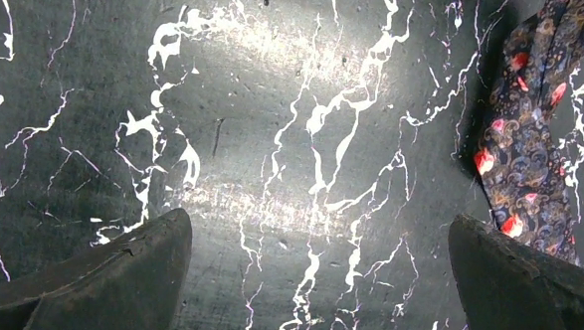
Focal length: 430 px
Question: Depth reading at the point at (524, 324) in cm?
Answer: roughly 8.9 cm

Question: How far does the point at (241, 213) lie from the point of view of this shot in cm?
Answer: roughly 29.4 cm

Question: How far does the point at (444, 99) lie from the point of view of this shot in cm?
Answer: roughly 32.1 cm

Question: So how far away from us is the point at (350, 28) in this picture in cm?
Answer: roughly 29.0 cm

Question: How far apart, point to point, are the point at (444, 99) and the point at (460, 153) in cm?
Answer: roughly 4.6 cm

